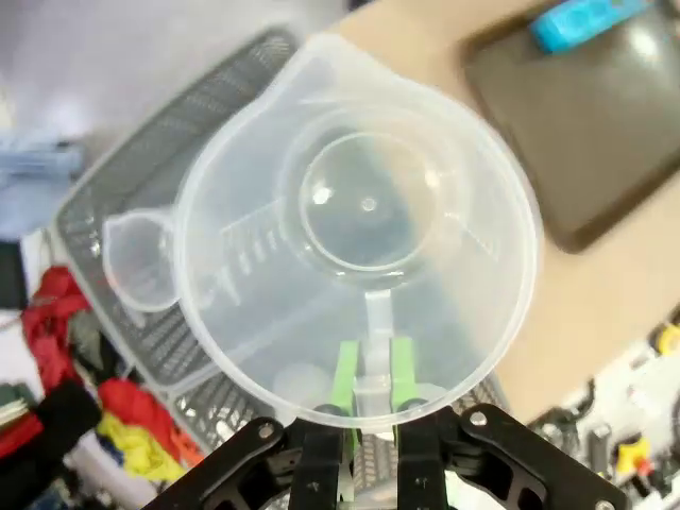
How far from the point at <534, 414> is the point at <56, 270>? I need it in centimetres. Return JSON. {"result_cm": 168.2}
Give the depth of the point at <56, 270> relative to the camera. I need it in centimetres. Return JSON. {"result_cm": 128.7}
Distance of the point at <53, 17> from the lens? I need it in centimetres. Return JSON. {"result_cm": 118.1}
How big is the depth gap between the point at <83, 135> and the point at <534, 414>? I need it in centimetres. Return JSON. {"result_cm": 82.2}
